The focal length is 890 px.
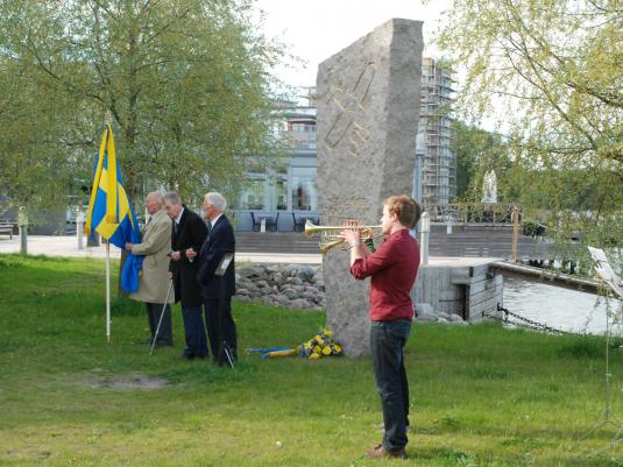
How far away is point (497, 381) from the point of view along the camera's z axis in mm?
8991

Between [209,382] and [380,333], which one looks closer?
[380,333]

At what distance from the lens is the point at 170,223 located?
10.8 metres

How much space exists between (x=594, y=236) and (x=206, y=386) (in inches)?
189

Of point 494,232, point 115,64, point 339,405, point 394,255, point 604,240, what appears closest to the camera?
point 394,255

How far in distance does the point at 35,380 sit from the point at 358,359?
11.9 ft

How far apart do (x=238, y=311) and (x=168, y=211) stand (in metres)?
5.65

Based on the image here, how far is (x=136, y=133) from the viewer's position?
1404 centimetres

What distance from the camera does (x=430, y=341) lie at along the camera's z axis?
12.5m

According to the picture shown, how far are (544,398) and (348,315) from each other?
2.92m

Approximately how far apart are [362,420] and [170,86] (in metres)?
8.19

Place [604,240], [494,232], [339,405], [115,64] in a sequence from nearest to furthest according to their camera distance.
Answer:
1. [339,405]
2. [604,240]
3. [115,64]
4. [494,232]

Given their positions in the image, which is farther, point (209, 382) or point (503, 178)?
point (503, 178)

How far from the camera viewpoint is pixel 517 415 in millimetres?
7401

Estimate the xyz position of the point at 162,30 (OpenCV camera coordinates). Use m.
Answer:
(-2.33, -3.17, 13.95)

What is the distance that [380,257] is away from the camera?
232 inches

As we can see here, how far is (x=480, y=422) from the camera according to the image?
23.3 feet

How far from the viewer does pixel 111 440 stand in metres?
6.52

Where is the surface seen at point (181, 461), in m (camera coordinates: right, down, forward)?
(-0.86, 1.51, 5.90)

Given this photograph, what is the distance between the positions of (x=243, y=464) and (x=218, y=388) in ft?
8.75

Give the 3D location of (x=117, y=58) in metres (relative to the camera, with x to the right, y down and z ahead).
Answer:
(-3.06, -2.75, 14.04)

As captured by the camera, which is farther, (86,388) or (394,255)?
(86,388)

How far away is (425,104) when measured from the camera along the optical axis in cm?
1476
